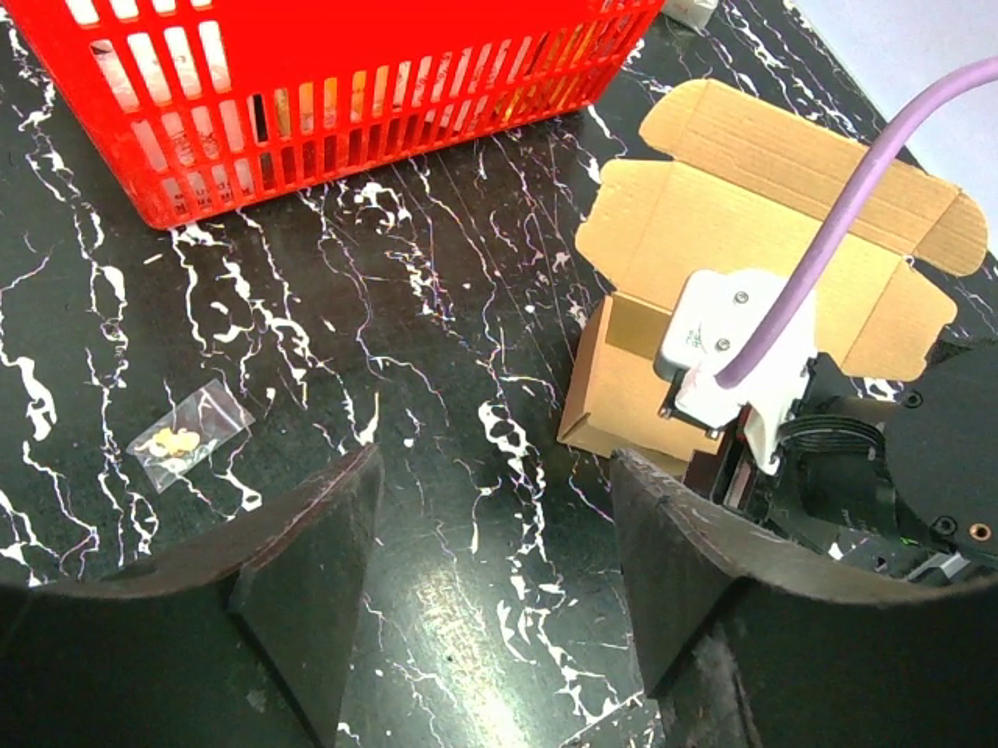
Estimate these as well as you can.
Checking: how far is the red basket located at (215, 105) from my camera right now? Answer in a sentence.
The range from the camera to the red basket located at (215, 105) is 315 millimeters.
The cardboard located at (757, 175) — how far ahead of the fingertips along the approach axis? Answer in a sentence.
In the gripper's forward direction, the gap from the tips to the cardboard located at (757, 175) measures 268 millimeters.
gripper to the red basket located at (215, 105): go left or go right? Answer in a sentence.
To center on the red basket located at (215, 105), the arm must translate left.
how much do we shift the wrist sideways to center the fingers on the cardboard located at (757, 175)
Answer in a sentence.
Centering the tool tip on the cardboard located at (757, 175) calls for a sideways translation of 163 millimeters right.
